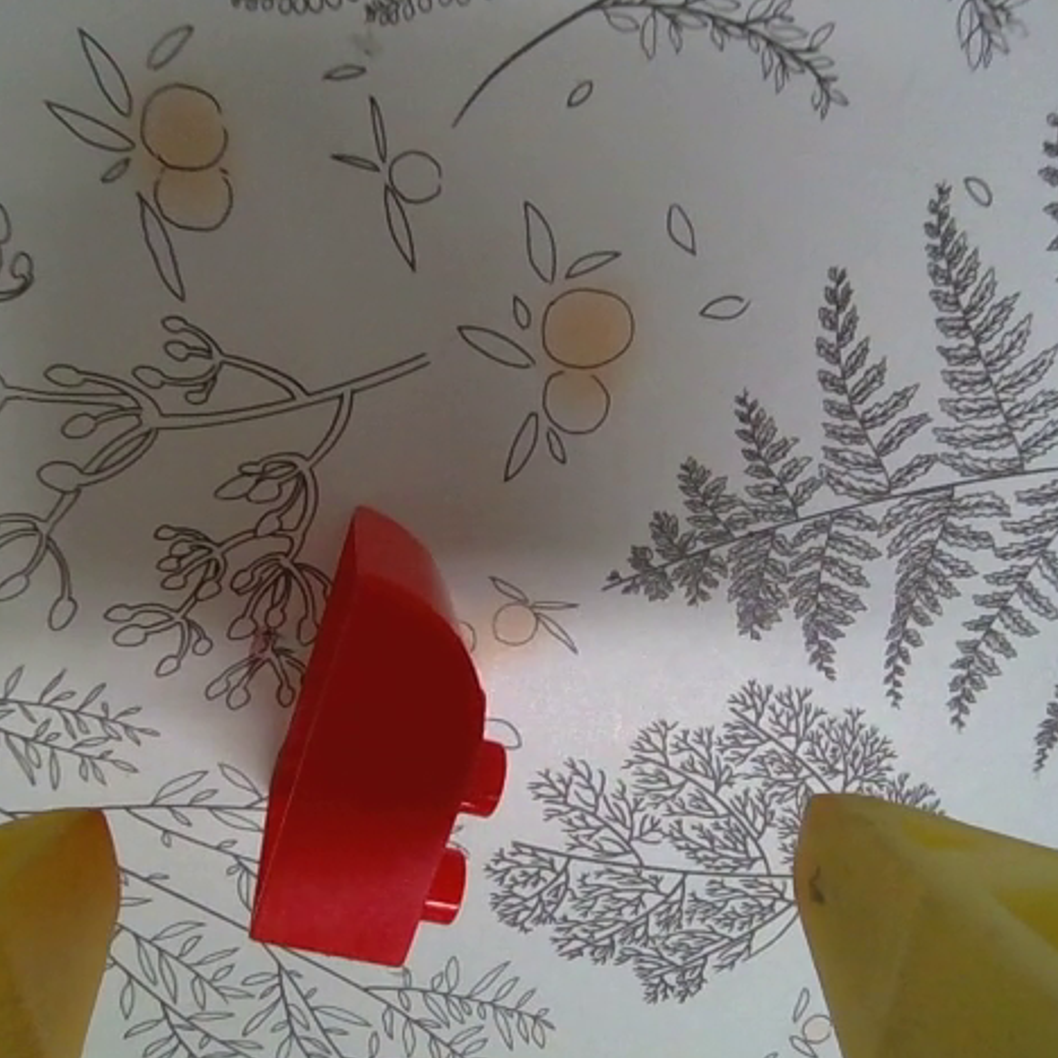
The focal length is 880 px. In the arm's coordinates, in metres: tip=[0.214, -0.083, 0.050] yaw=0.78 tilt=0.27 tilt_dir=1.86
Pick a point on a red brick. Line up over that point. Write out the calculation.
Red brick: pixel (376, 749)
Where the gripper would land: (447, 810)
Gap right in the image: about -0.008 m
Gap up in the image: about 0.008 m
Image right, in the arm's axes = (cos(yaw), sin(yaw)) = (cos(0.78), sin(0.78)) = (0.711, 0.703)
Image up, in the arm's axes = (-sin(yaw), cos(yaw)) = (-0.703, 0.711)
Move = gap right * image right + gap up * image up = -0.008 * (0.711, 0.703) + 0.008 * (-0.703, 0.711) = (-0.011, 0.000) m
Goal = tip + move = (0.214, -0.083) + (-0.011, 0.000) = (0.203, -0.083) m
Distance to move = sqrt((-0.011)^2 + 0.000^2) = 0.011 m
Lined up before moving (within 0.02 m)? 0.011 < 0.02, so yes
